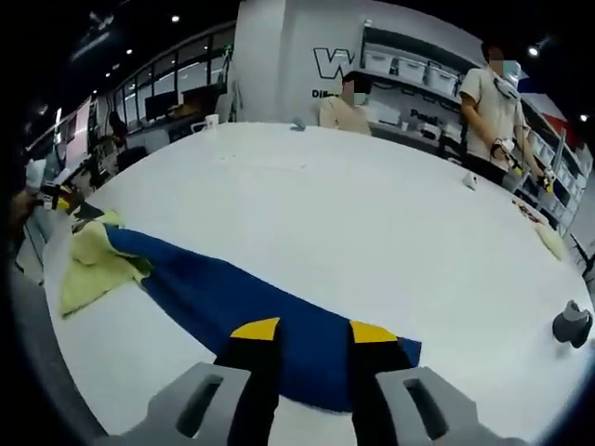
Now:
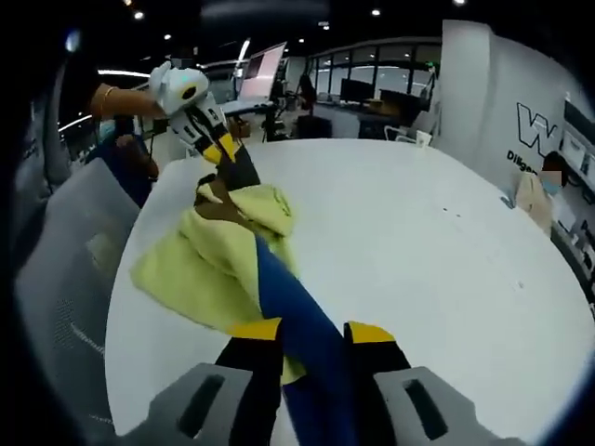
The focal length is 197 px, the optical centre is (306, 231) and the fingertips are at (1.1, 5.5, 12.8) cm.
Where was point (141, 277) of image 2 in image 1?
[65, 304]
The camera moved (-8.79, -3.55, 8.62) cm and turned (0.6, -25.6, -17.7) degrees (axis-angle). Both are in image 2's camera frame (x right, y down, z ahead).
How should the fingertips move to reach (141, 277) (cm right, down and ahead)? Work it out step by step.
Match in image 1: (65, 304)
Lens distortion: too large to triangulate
Depth ≈ 17.7 cm
Right of the camera ≈ -20.7 cm
Down from the camera ≈ 5.8 cm
From the fingertips = (right, down, depth) - fingertips = (-20.7, 5.8, 17.7) - (1.1, 5.5, 12.8) = (-21.8, 0.3, 4.9) cm
Between the fingers? no
